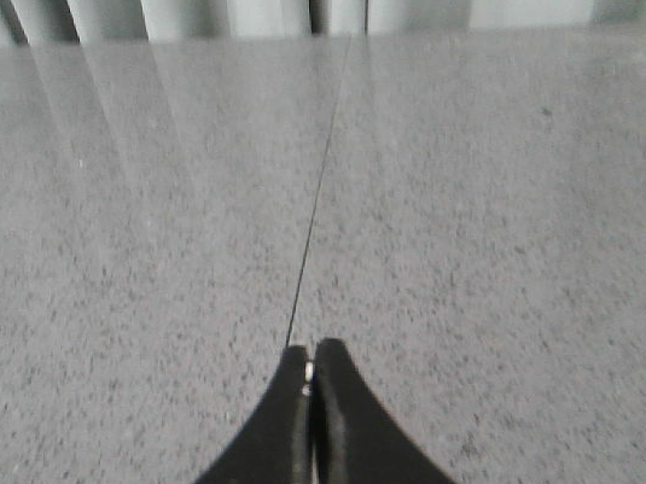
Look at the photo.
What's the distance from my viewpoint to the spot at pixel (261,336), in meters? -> 0.302 m.
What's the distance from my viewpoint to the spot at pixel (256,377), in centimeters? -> 28.1 cm.
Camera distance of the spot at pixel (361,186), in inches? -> 15.9 in.
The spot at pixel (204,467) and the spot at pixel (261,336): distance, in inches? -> 2.9 in.
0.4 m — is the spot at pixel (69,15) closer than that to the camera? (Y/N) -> N.
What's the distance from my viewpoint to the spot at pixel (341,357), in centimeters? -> 10.6 cm.
